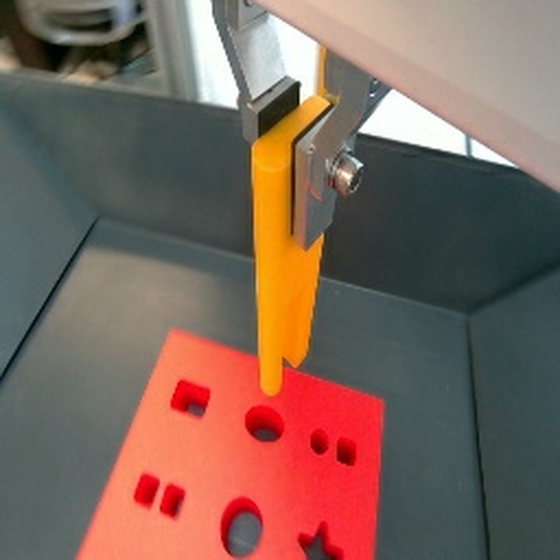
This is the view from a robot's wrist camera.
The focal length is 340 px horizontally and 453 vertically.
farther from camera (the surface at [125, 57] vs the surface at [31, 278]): The surface at [125, 57].
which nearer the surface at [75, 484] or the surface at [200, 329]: The surface at [75, 484].
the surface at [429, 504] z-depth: 337 mm.
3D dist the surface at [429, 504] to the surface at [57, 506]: 368 mm.
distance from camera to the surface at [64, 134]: 443 mm.
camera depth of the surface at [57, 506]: 333 mm.
